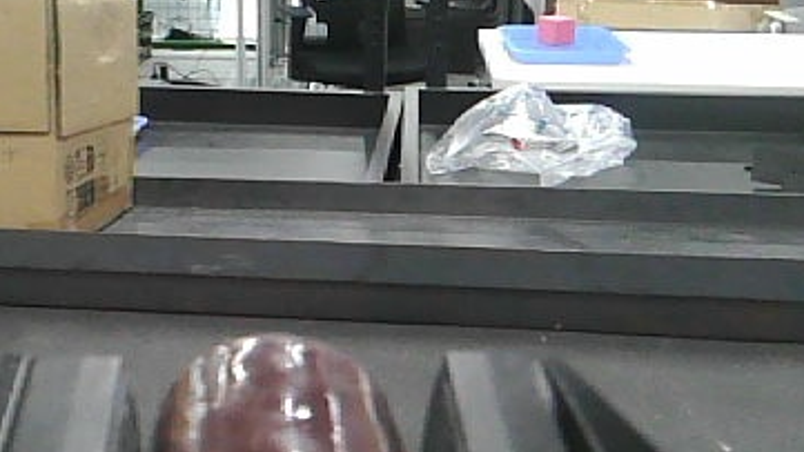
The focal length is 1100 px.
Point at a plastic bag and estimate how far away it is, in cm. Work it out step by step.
Position in the image: (515, 128)
Edges: (452, 125), (633, 147)
Apparent size = √((633 − 452)² + (147 − 125)²) = 182 px
Actual size ≈ 25.8 cm
Distance from the camera = focal length × actual size / apparent size = 1100 × 25.8 / 182 = 155.9 cm
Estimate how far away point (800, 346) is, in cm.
91.3
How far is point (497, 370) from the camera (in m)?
0.102
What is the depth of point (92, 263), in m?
0.976
